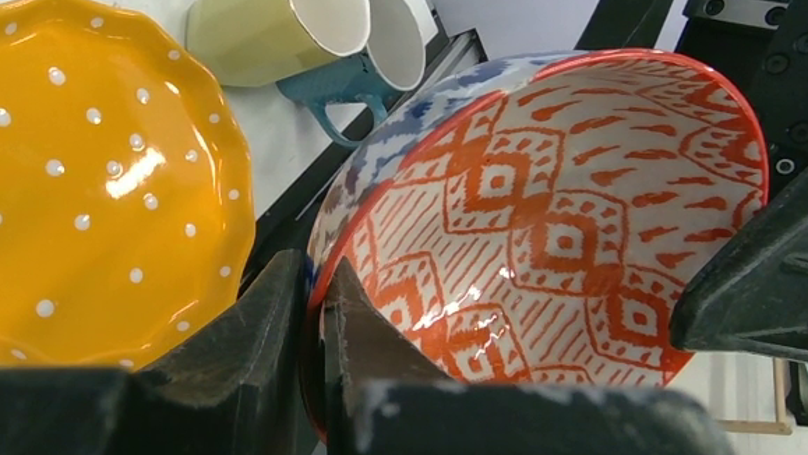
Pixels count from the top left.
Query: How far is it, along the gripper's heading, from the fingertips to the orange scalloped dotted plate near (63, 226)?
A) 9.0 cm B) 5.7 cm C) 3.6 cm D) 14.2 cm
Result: A)
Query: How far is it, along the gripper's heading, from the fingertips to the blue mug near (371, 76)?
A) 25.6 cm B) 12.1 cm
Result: A)
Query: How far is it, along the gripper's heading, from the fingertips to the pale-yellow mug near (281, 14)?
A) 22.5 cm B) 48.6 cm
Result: A)
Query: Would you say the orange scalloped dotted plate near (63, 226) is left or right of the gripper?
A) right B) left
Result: B)
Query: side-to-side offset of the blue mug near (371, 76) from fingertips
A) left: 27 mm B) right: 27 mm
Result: B)
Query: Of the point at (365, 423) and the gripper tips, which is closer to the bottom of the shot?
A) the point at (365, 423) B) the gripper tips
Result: A)
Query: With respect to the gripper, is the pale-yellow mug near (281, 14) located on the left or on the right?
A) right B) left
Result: B)
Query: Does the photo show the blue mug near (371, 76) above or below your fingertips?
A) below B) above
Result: B)
